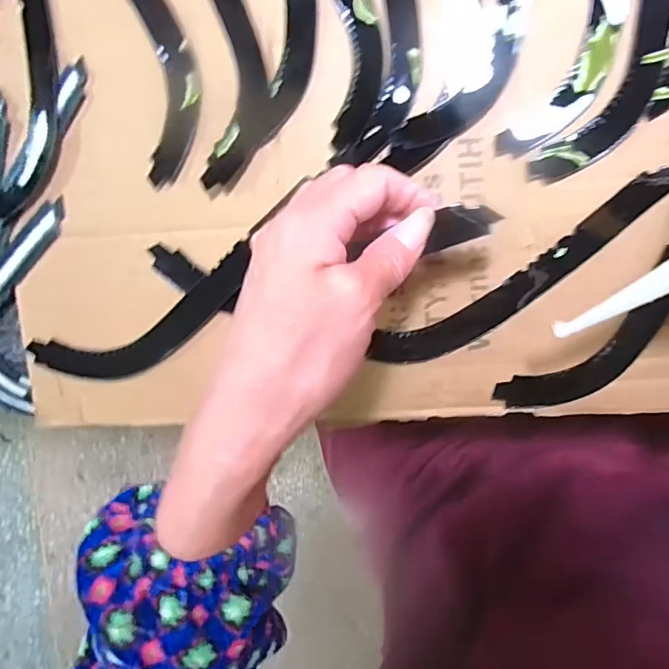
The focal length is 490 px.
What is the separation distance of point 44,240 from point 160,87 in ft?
0.38

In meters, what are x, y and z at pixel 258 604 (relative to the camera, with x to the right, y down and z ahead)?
(-0.027, 0.105, 0.214)

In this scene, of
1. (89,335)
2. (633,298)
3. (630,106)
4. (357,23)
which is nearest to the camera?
(633,298)

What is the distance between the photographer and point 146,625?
19.8 centimetres

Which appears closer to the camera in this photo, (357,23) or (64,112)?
(357,23)

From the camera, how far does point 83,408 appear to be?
0.34m

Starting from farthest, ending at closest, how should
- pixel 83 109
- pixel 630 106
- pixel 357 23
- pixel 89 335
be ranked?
pixel 89 335
pixel 83 109
pixel 357 23
pixel 630 106

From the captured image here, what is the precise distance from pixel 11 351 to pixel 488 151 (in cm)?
32.4

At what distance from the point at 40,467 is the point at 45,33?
1.38 m

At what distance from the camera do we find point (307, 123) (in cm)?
26.5

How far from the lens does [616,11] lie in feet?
0.70

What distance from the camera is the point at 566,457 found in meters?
0.36

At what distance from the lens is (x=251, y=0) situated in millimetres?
259

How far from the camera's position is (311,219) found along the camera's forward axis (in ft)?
0.60

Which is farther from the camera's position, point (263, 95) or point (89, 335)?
point (89, 335)

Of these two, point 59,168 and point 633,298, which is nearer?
point 633,298

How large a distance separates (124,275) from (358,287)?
18.7 cm

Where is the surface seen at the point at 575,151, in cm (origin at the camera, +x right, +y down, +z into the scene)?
(12.7, -9.7, 23.2)

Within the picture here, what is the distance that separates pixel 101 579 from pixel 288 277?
130mm

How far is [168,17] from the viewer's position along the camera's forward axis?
0.27 meters

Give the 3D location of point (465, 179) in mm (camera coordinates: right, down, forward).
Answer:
(72, -85, 251)

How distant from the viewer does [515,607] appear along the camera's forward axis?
27.3 cm

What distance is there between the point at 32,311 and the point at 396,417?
23.2 cm
